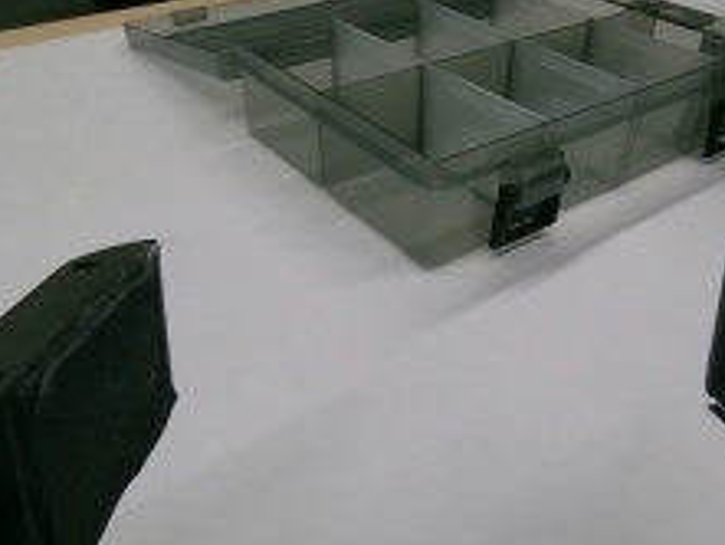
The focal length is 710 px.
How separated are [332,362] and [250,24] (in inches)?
11.05

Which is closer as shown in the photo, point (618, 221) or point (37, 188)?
point (618, 221)

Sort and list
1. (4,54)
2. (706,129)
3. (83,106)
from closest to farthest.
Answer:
(706,129)
(83,106)
(4,54)

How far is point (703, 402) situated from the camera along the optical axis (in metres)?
0.19

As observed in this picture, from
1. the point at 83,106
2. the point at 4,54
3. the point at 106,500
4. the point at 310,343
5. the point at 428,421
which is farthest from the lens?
the point at 4,54

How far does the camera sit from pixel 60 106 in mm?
341

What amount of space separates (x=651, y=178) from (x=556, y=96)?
5.1 cm

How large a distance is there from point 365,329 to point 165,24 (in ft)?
0.91

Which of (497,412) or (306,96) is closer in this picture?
(497,412)

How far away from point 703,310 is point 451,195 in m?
0.09

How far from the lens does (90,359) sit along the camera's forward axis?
7.9 cm

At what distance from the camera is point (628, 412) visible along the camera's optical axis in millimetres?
186

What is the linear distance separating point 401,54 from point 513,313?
0.393 feet

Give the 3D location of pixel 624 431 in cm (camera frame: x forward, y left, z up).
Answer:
(18.0, -6.8, -4.1)

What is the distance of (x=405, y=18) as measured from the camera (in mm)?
334

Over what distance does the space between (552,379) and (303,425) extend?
70mm

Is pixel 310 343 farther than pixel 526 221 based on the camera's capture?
No

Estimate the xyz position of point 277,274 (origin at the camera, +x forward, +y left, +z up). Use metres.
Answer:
(0.236, 0.028, -0.001)

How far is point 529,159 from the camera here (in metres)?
0.23

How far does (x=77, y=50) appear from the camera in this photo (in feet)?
1.32

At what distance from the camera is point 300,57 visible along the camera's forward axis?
1.024ft

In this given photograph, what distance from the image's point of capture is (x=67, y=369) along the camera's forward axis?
74mm

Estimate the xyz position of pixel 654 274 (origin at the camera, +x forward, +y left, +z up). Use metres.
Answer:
(0.233, -0.098, -0.001)
